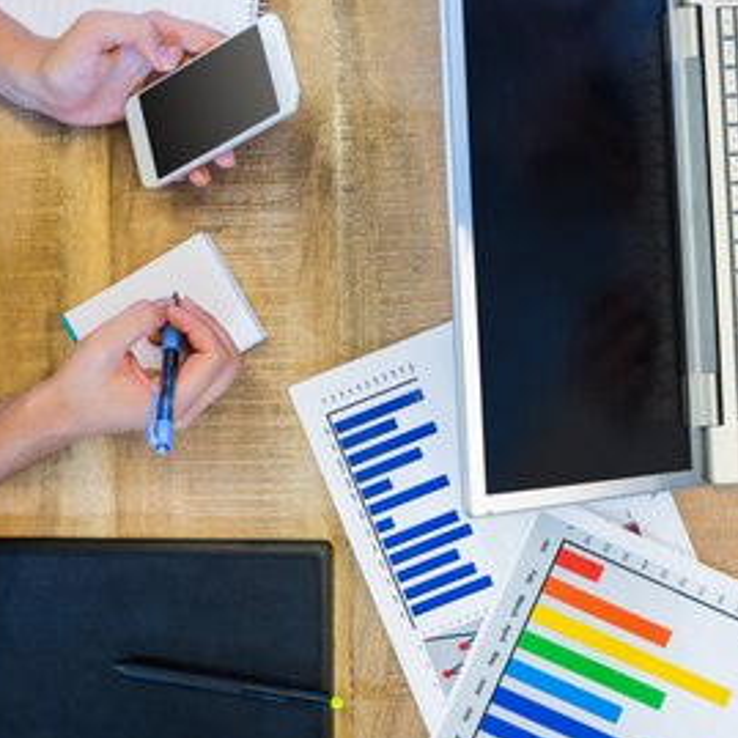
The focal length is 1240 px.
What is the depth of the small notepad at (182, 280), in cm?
95.3
